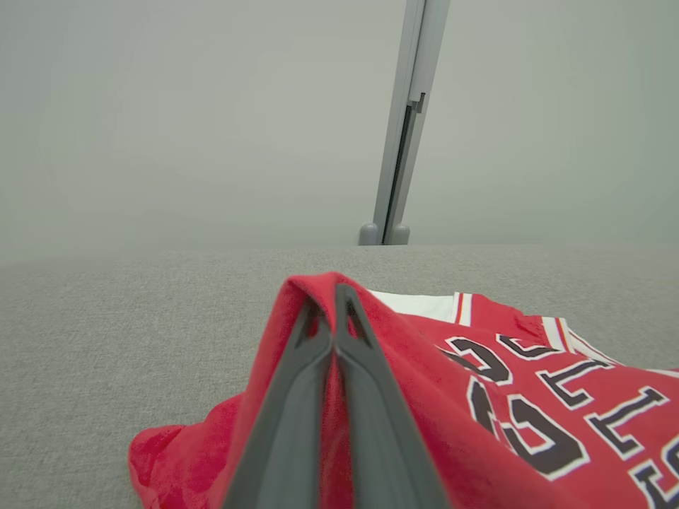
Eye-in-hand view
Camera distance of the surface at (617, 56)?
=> The distance from the camera to the surface at (617, 56) is 64.4 centimeters.
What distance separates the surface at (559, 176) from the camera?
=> The surface at (559, 176) appears at a camera distance of 76.6 centimeters.
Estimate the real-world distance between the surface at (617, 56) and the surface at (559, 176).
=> The surface at (559, 176) lies at a distance from the surface at (617, 56) of about 23.8 centimeters.
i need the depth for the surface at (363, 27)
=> The camera depth at the surface at (363, 27) is 56.9 centimeters.
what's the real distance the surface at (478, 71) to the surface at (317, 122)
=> A straight line from the surface at (478, 71) to the surface at (317, 122) would be 30.1 centimeters long.
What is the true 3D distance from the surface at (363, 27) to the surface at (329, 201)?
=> distance from the surface at (363, 27) to the surface at (329, 201) is roughly 30.6 centimeters
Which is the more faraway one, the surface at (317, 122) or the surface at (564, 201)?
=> Between the surface at (317, 122) and the surface at (564, 201), the object deeper in the scene is the surface at (564, 201).
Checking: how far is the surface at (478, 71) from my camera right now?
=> The distance between the camera and the surface at (478, 71) comes out to 62.7 centimeters.
